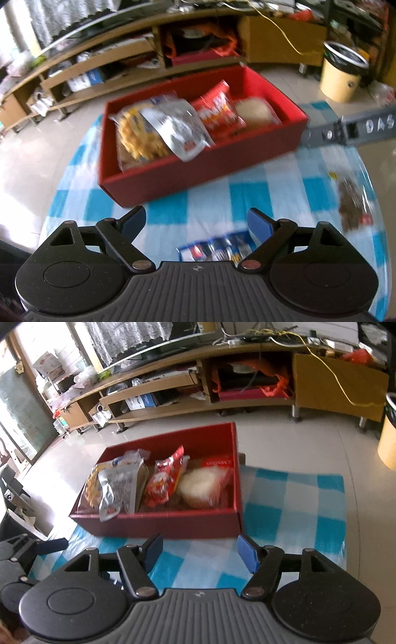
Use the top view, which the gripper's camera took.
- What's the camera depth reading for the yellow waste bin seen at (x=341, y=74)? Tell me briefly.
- 601 millimeters.
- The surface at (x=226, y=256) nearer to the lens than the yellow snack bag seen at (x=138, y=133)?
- yes
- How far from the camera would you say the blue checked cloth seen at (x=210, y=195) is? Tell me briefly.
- About 242 millimeters.
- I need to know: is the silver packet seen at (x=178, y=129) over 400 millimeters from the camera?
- no
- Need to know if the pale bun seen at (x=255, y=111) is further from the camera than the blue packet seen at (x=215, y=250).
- yes
